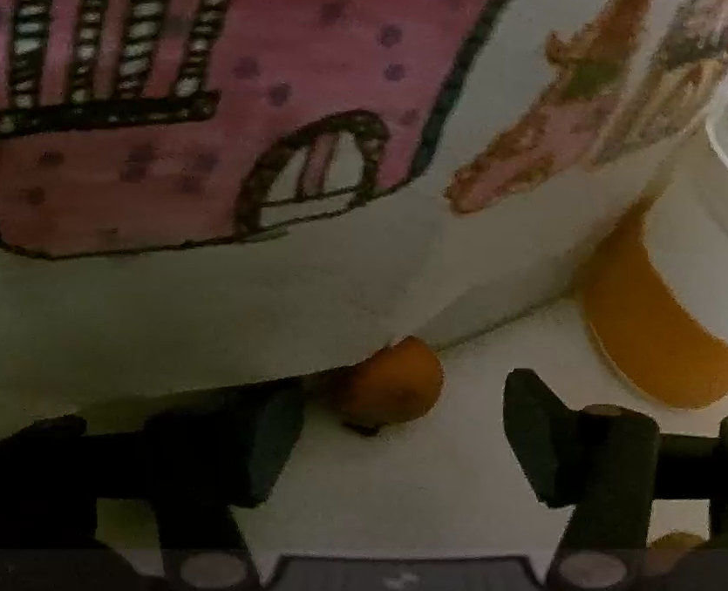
[request] Give me the range from the camera to point <36, 281>.
[reply] 8.2cm
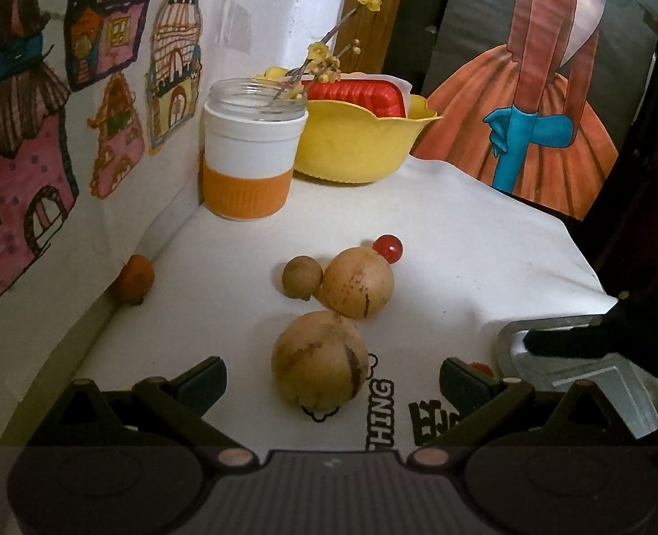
[request] Give me the range from the camera to point <397, 219>.
[reply] 33.0cm
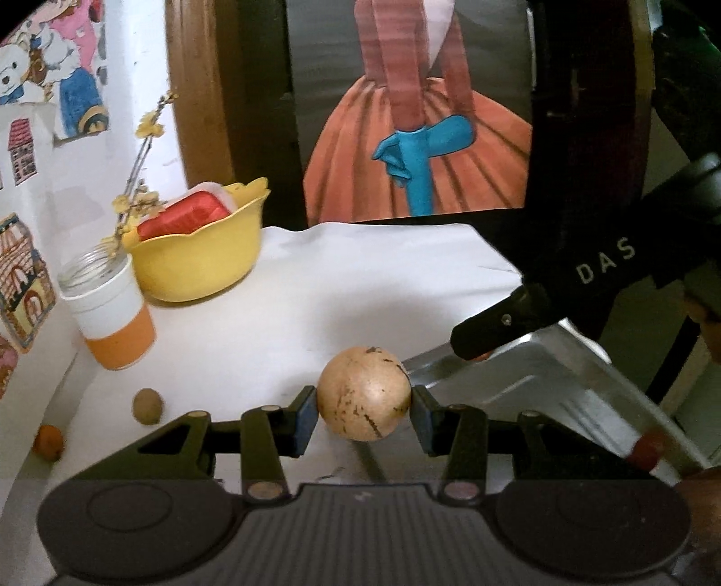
[request] Give me the range from the camera to point <315, 334>.
[reply] 29.8cm
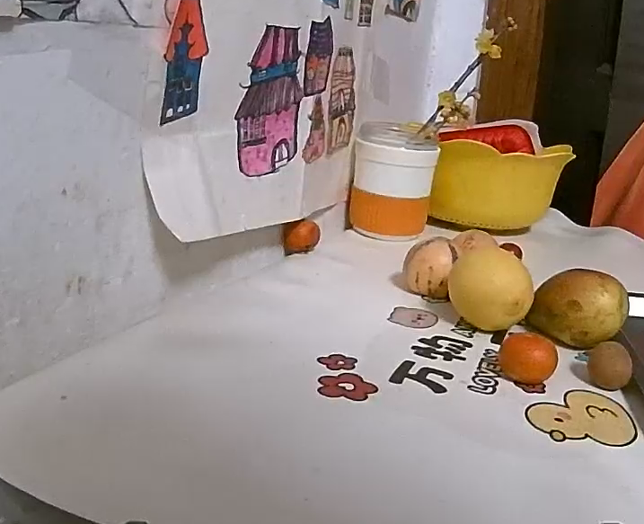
[request] Give me the range from the camera to point <352, 231>.
[reply] 67.1cm
